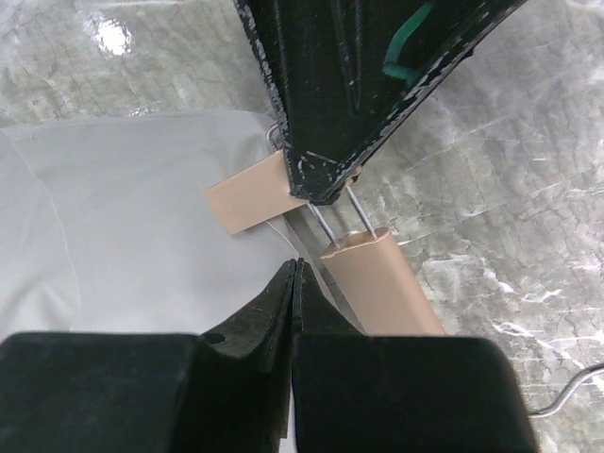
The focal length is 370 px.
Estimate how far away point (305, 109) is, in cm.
10.3
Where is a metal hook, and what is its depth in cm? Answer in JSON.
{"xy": [590, 372], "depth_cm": 18.9}
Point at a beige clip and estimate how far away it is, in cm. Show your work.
Pixel: (255, 195)
Opposite edges: (242, 171), (266, 220)
Span in pixels = sqrt((266 - 242)^2 + (220 - 171)^2) = 55 px
True span: about 2.0 cm
Distance = focal length * true span / span in pixels = 370 * 2.0 / 55 = 13.5 cm
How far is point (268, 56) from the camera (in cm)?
9.5
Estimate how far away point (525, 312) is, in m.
0.182
